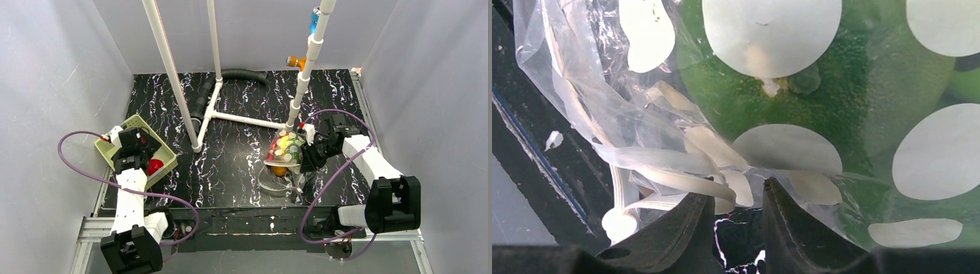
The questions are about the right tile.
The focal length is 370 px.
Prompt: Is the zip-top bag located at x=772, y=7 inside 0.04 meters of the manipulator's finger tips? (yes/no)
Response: no

